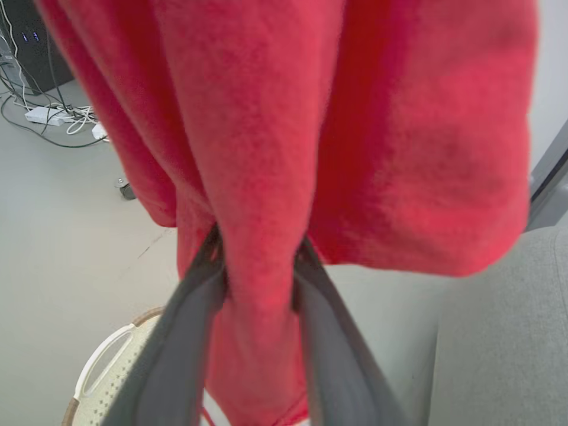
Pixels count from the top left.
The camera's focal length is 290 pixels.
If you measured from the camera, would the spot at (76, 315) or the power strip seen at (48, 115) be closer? The spot at (76, 315).
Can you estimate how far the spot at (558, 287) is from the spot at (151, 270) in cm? Approx. 70.7 cm.
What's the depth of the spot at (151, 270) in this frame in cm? Approx. 67.5 cm.
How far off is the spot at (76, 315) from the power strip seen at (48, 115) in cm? Approx. 112.7 cm.
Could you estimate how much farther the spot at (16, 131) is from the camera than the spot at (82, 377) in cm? Approx. 79.1 cm.
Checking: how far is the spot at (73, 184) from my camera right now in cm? Approx. 89.9 cm.
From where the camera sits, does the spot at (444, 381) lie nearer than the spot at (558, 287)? Nope.
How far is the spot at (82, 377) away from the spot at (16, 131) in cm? Approx. 134.2 cm.
